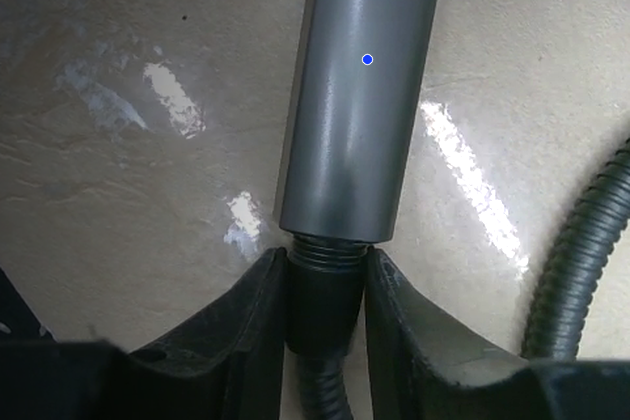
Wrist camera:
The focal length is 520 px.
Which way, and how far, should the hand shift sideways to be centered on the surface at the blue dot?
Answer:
Right by 0.4 inches.
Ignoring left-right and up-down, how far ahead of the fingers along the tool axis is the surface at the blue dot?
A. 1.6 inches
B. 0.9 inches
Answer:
B.
